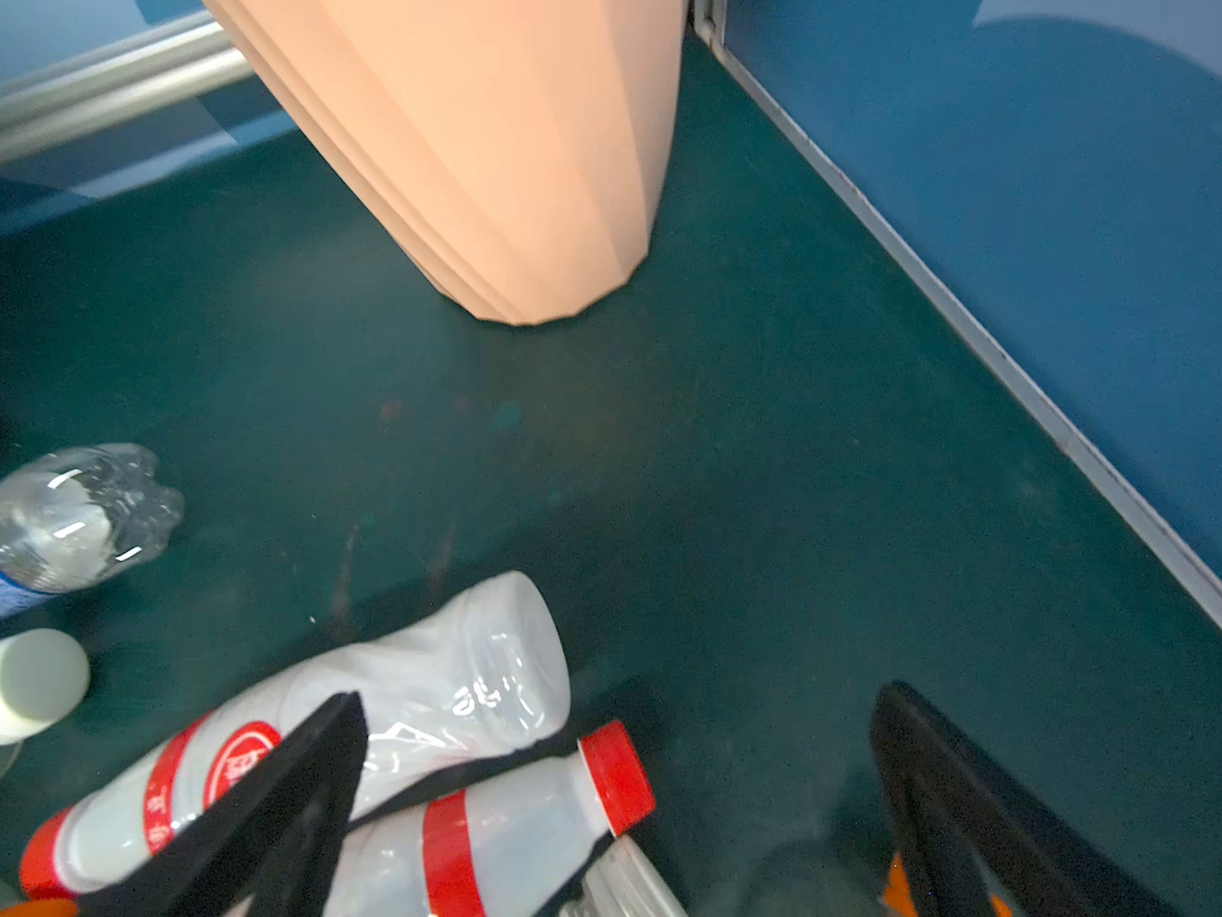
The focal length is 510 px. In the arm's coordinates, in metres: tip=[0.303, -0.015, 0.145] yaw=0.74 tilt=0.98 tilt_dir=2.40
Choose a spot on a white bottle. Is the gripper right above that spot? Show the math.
White bottle: pixel (462, 680)
Spot straight below the gripper: (640, 723)
Gap right in the image ≈ -0.056 m
Gap up in the image ≈ 0.012 m
Image right, in the arm's axes = (cos(yaw), sin(yaw)) = (cos(0.74), sin(0.74)) = (0.738, 0.674)
Image up, in the arm's axes = (-sin(yaw), cos(yaw)) = (-0.674, 0.738)
Move = gap right * image right + gap up * image up = -0.056 * (0.738, 0.674) + 0.012 * (-0.674, 0.738) = (-0.049, -0.029) m
New position = tip + move = (0.303, -0.015) + (-0.049, -0.029) = (0.254, -0.044) m
Distance to move = sqrt((-0.049)^2 + (-0.029)^2) = 0.057 m
Lined up (within 0.02 m)? 0.057 >= 0.02, so no
